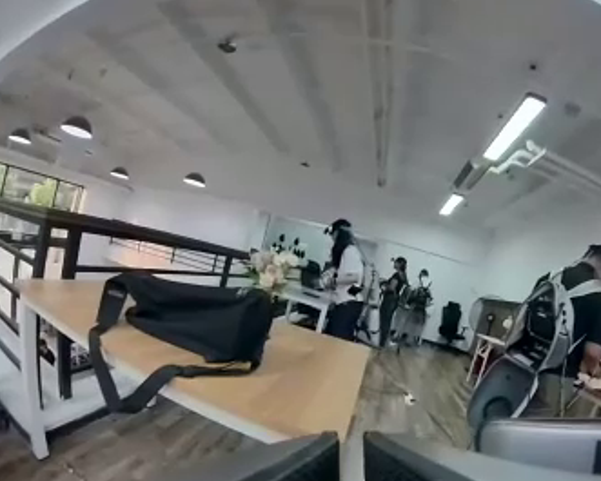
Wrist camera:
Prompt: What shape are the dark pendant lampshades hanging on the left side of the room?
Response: Dome-shaped

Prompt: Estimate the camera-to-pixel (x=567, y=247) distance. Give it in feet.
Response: 8.5

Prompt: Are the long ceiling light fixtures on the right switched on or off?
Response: Switched on

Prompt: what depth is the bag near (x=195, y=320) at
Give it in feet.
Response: 2.2

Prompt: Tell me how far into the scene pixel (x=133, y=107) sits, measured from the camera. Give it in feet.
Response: 16.9

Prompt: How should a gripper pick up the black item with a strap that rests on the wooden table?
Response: It should grasp the fabric or strap firmly and lift slowly, so that the loose strap does not snag on the table.

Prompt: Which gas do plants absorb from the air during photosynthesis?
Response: Carbon dioxide

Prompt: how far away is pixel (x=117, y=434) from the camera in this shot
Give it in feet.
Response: 3.6

